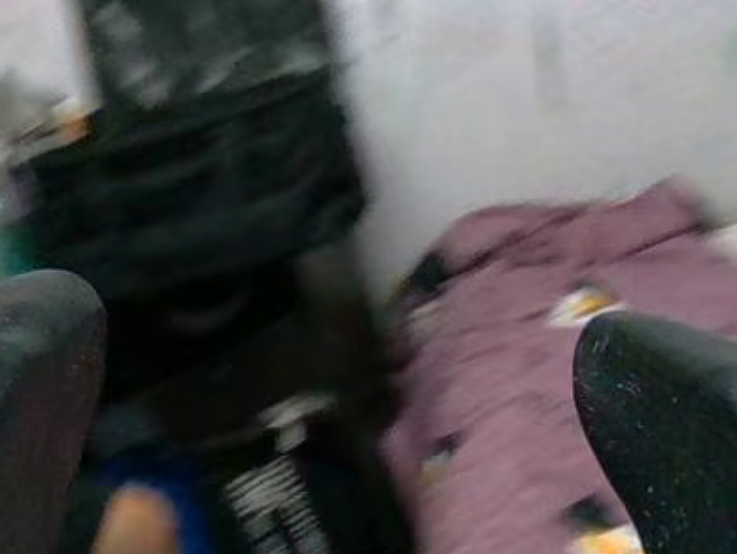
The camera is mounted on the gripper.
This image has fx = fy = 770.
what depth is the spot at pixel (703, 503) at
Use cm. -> Roughly 8 cm.
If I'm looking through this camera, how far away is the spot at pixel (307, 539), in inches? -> Maybe 46 in.
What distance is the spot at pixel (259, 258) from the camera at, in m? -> About 0.98 m from the camera.
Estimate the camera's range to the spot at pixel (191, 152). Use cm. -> Around 94 cm.
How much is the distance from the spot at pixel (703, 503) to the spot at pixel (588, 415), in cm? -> That's roughly 3 cm.
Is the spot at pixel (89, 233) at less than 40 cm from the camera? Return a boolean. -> false
